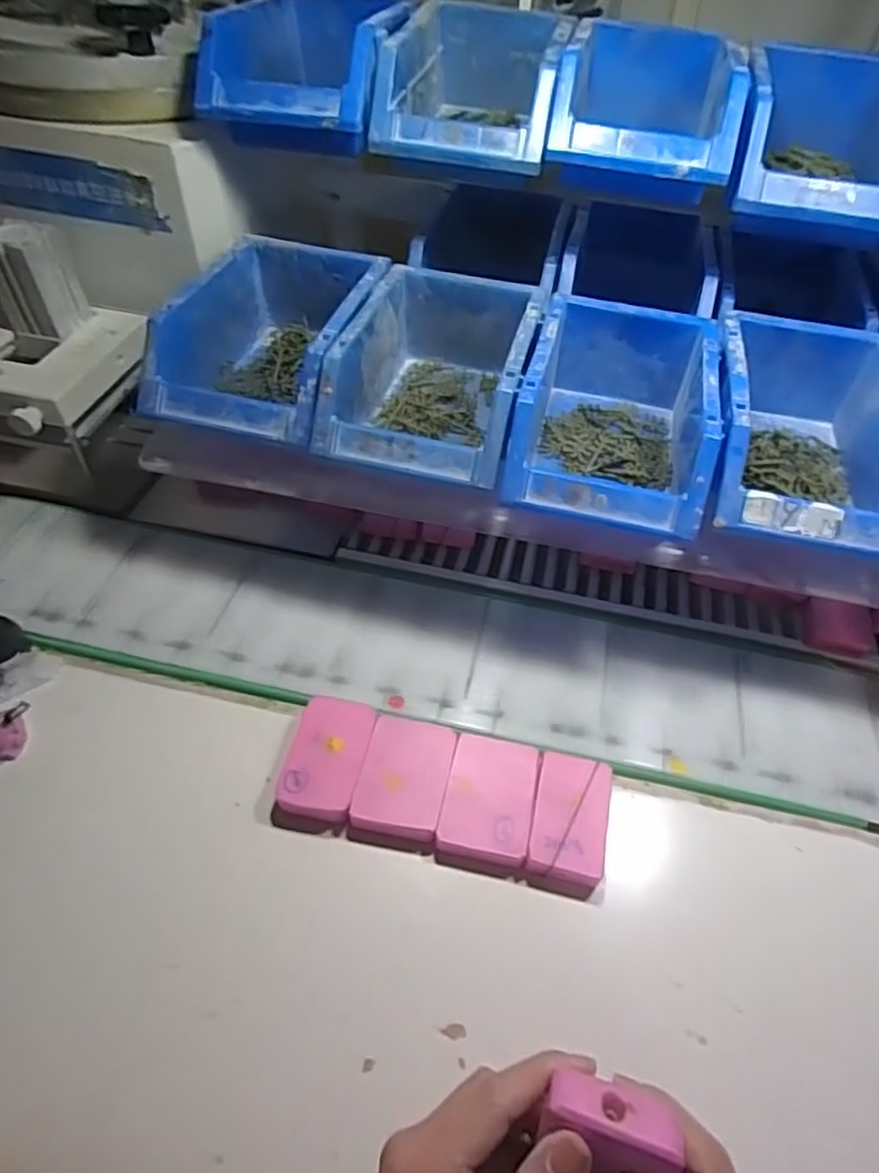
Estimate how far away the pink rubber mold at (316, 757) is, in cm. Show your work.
Edges: (341, 699), (302, 831)
Real size ≈ 8.6 cm
Size in the image = sqrt((341 - 302)^2 + (831 - 699)^2) = 138 px
Focal length ≈ 670 px
Distance = focal length * real size / size in the image = 670 * 8.6 / 138 = 41.8 cm
